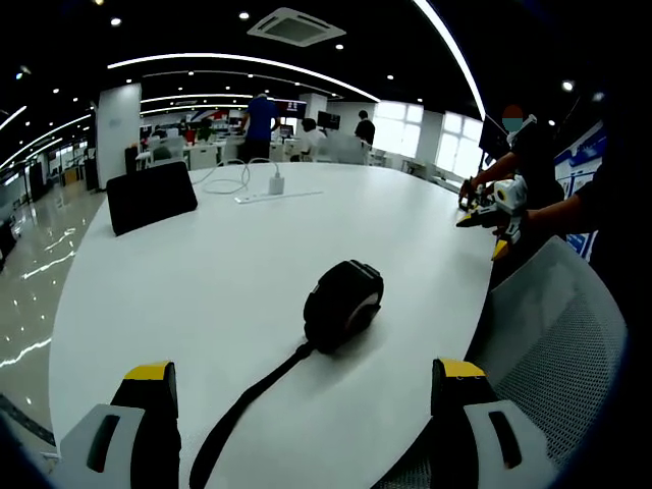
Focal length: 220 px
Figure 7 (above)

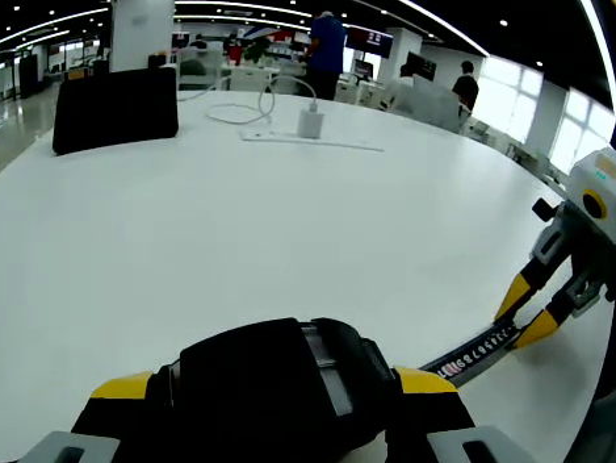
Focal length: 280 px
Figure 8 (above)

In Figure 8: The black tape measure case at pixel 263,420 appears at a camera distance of 2 inches.
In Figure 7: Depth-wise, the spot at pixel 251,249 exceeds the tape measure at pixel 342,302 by 7 inches.
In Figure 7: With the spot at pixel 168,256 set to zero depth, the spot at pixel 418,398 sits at -6 inches.
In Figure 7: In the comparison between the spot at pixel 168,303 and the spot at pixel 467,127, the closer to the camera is the spot at pixel 168,303.
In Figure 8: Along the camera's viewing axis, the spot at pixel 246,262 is 8 inches out.
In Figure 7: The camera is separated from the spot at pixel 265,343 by 8 inches.
